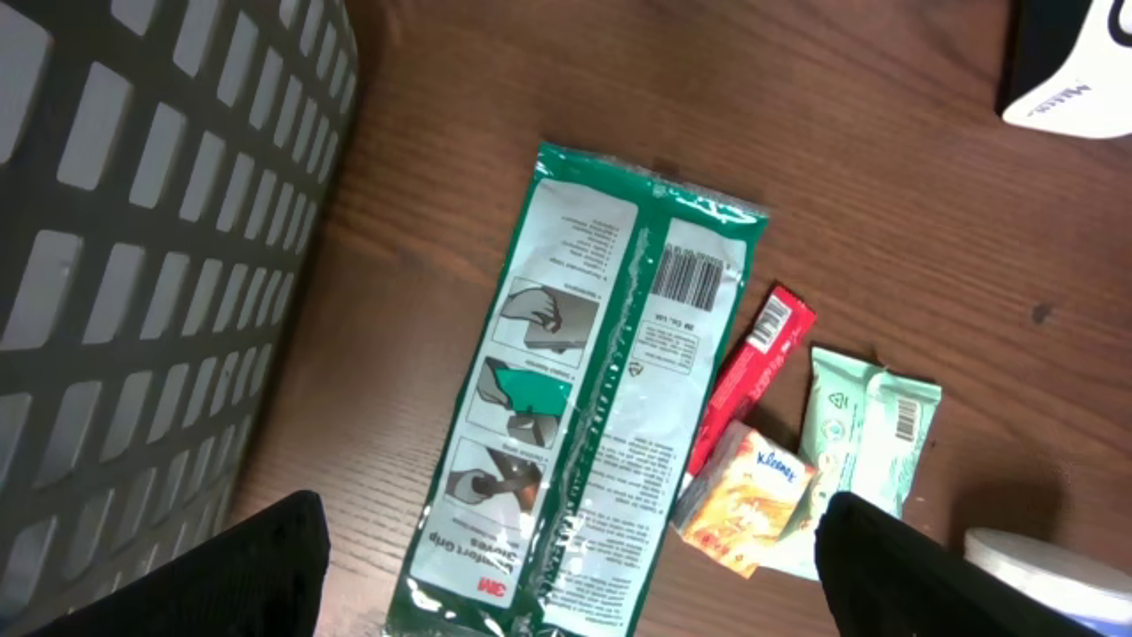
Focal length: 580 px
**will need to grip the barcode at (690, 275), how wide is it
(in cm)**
3.4 centimetres

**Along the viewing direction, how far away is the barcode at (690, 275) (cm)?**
32.8 centimetres

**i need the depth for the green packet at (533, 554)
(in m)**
0.319 metres

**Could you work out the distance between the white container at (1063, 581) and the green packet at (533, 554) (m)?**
0.290 metres

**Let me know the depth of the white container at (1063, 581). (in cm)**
31.0 centimetres

